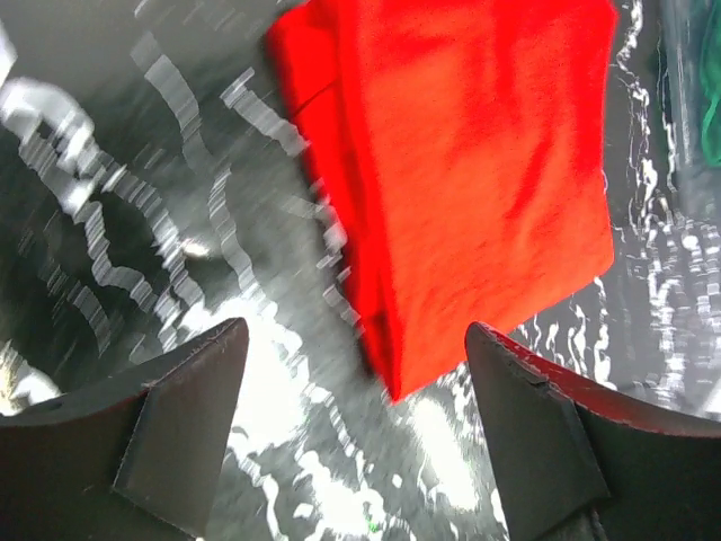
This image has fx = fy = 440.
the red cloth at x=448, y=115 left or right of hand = right
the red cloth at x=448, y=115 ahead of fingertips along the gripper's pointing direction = 13.7 cm
